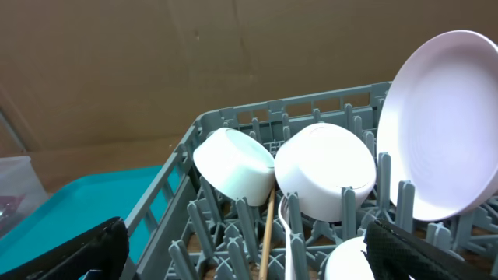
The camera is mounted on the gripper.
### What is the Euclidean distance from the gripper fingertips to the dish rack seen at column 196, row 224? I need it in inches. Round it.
Around 8 inches.

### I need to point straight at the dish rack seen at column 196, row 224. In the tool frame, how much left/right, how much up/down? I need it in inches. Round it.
The sideways and vertical offset from the gripper's axis to the dish rack seen at column 196, row 224 is 2 inches left and 5 inches down.

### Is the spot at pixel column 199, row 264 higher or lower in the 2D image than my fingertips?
In the 2D image, the spot at pixel column 199, row 264 appears lower than the fingertips.

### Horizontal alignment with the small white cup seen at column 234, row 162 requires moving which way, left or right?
Left.

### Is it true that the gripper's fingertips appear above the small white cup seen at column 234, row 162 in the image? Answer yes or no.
No.

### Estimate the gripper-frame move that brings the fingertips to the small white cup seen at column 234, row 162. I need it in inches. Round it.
Left 1 inch, down 3 inches and forward 7 inches.

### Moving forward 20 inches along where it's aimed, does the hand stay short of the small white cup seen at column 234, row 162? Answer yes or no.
No.

